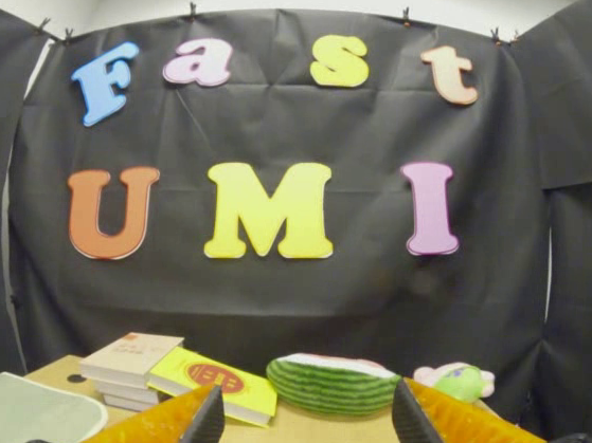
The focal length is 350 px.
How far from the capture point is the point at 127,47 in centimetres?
109.0

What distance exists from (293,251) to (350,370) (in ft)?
1.54

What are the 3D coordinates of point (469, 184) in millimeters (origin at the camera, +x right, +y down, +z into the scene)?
(546, -147, 1004)

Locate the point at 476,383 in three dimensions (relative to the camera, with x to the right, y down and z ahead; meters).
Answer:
(0.379, 0.379, 0.582)

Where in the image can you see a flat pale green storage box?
[4, 418]

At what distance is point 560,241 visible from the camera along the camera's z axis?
0.91m

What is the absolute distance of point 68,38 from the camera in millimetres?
1092

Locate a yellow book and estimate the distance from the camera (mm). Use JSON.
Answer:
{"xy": [239, 391], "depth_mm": 651}

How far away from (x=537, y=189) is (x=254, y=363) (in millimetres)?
1135

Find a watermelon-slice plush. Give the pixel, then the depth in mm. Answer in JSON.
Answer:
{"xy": [333, 385], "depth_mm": 631}

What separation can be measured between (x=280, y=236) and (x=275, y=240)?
0.02 metres

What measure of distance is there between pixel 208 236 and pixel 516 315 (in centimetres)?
104.6

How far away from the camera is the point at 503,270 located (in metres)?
0.98

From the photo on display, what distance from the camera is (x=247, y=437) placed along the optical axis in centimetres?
54.8

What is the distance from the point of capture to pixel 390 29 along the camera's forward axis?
3.505ft

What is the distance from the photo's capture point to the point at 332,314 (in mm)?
989

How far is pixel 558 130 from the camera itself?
2.884 feet

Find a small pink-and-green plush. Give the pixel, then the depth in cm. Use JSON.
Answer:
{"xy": [460, 382], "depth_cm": 58.8}
